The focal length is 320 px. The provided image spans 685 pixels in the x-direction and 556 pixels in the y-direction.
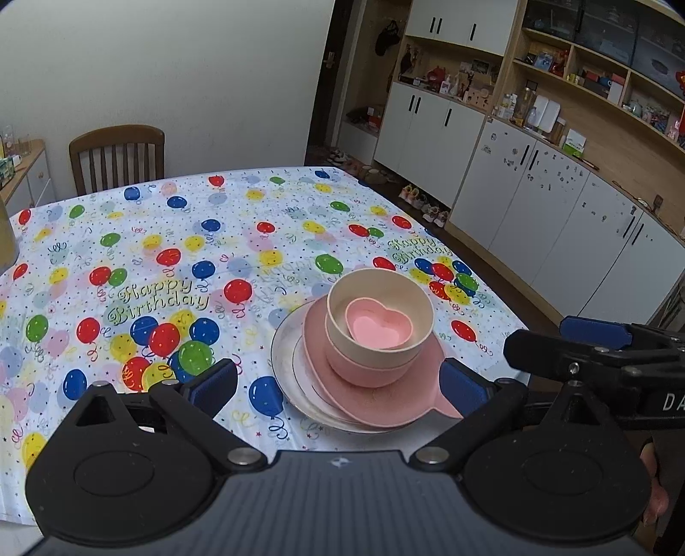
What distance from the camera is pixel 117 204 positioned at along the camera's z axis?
0.571 m

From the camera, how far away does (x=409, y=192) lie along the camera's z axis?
2645 millimetres

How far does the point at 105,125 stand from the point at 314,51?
0.996 m

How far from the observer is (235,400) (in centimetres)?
33.1

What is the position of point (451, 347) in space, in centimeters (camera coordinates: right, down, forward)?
(16.9, 9.3, 45.5)

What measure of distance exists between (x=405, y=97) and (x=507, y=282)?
171.1 cm

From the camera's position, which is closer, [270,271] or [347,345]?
[347,345]

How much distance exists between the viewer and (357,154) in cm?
305.6

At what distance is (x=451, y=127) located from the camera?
2.091 meters

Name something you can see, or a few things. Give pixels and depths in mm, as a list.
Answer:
- pink plate (385, 406): 339 mm
- small pink heart-shaped dish (379, 324): 362 mm
- wooden chair (117, 155): 1027 mm
- cream bowl (342, 308): 355 mm
- table (180, 256): 491 mm
- white gold-rimmed plate (283, 372): 346 mm

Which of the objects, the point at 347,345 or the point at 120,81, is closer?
the point at 347,345

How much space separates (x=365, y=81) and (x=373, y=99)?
0.274 metres

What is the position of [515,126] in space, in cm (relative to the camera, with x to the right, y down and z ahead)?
(117.5, -105.6, 170.6)

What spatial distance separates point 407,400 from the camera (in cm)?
34.5

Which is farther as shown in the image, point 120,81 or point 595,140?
point 595,140

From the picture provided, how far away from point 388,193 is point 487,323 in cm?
241.8

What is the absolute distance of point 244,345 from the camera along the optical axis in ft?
1.291

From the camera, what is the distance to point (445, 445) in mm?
63
